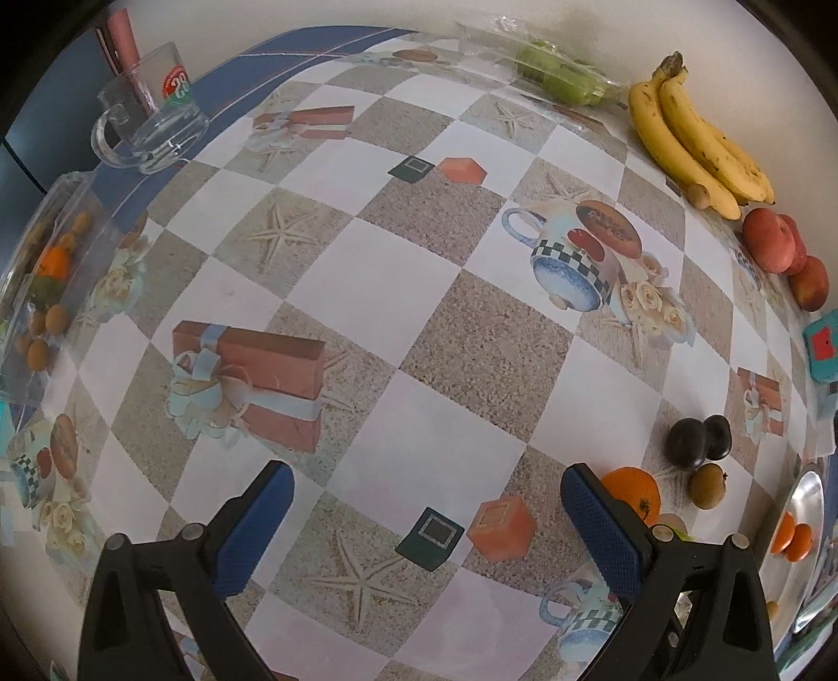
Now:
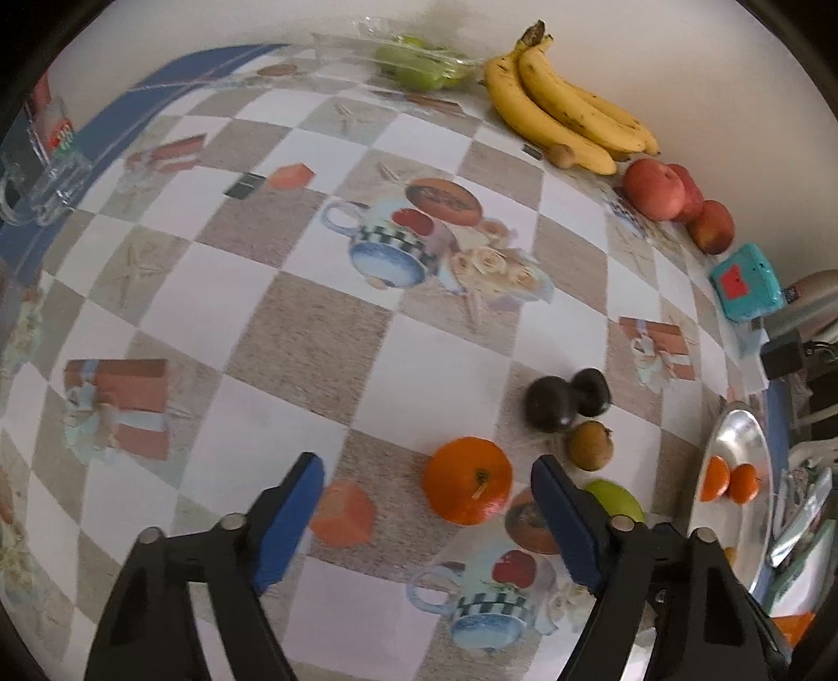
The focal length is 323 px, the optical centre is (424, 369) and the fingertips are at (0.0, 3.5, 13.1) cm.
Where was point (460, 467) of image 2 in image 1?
[630, 495]
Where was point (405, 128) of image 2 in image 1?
[564, 142]
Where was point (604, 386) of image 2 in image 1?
[728, 434]
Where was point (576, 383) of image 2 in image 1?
[709, 427]
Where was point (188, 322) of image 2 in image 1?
[354, 305]
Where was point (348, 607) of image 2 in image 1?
[483, 618]
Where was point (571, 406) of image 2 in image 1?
[705, 448]
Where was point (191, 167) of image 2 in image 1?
[342, 138]
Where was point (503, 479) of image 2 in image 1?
[656, 509]
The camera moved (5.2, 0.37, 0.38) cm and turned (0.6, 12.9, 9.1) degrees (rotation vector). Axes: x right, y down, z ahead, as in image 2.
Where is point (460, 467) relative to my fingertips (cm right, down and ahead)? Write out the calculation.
In image 1: (630, 495)
Lens distortion: too large to triangulate
Estimated depth ≈ 11.8 cm
Right of the camera = (x − centre x) × depth ÷ focal length = (460 − 424) × 11.8 ÷ 323 = 1.3 cm
Down from the camera = (y − centre y) × depth ÷ focal length = (467 − 369) × 11.8 ÷ 323 = 3.6 cm
From the fingertips = (right, down, depth) − fingertips = (1.3, 3.6, 11.8) − (0.0, 3.5, 13.1) = (1.3, 0.1, -1.3) cm
If I closed now, would that point be between the fingertips? yes
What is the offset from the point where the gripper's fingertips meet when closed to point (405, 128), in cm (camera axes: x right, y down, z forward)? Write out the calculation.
In image 1: (564, 142)
Lens distortion: too large to triangulate
Estimated depth ≈ 20.6 cm
Right of the camera ≈ -1.6 cm
Down from the camera ≈ -19.3 cm
From the fingertips = (right, down, depth) − fingertips = (-1.6, -19.3, 20.6) − (0.0, 3.5, 13.1) = (-1.6, -22.8, 7.5) cm
If I closed now, would that point be between the fingertips? no
